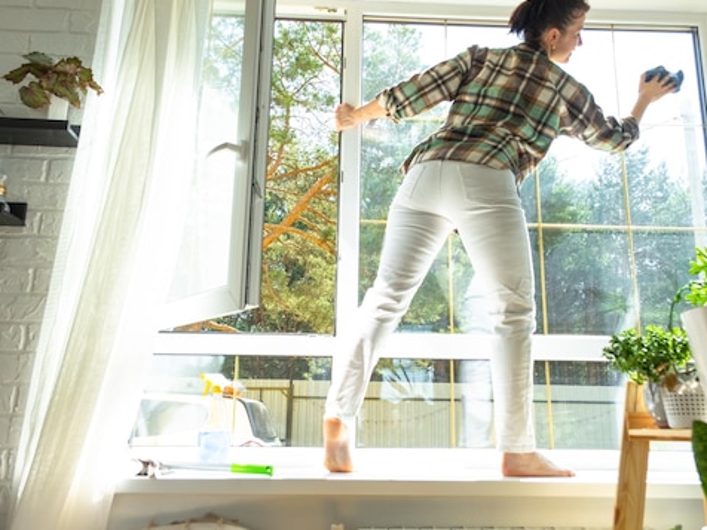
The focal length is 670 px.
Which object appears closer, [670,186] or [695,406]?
[695,406]

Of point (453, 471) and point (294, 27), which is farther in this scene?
point (294, 27)

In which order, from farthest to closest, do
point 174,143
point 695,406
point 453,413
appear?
point 453,413
point 174,143
point 695,406

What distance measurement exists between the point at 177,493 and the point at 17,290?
2.28 feet

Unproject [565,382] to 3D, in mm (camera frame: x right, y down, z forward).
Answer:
(665, 369, 2091)

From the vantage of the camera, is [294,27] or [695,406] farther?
[294,27]

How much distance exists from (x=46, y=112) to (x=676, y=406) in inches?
68.7

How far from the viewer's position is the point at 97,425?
1551mm

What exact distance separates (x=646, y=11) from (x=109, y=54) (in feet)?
5.99

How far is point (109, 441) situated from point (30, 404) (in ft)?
0.75

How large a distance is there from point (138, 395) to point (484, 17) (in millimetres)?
1724

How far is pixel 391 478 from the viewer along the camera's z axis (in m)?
1.66

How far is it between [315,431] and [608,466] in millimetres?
884

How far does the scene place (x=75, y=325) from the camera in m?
1.55

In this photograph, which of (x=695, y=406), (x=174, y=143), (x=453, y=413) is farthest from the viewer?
(x=453, y=413)

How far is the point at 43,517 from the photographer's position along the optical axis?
4.75 feet

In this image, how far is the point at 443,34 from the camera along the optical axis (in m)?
2.39

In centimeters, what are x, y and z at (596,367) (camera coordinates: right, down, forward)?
(77, 32, 210)

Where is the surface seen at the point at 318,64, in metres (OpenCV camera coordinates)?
(-0.12, -0.68, 2.31)

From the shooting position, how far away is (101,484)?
1565mm

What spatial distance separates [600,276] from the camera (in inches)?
85.7

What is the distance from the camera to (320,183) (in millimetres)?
2213

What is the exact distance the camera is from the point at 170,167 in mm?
1677
